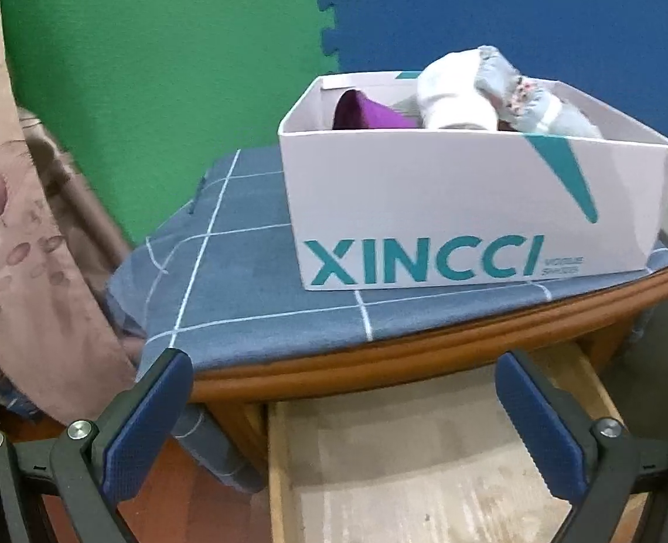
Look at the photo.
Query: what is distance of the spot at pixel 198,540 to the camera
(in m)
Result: Close to 0.494 meters.
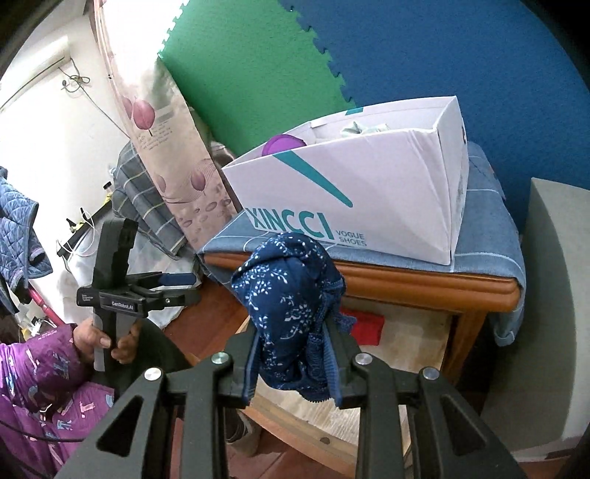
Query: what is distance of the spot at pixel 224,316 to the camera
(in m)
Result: Close to 1.043 meters.
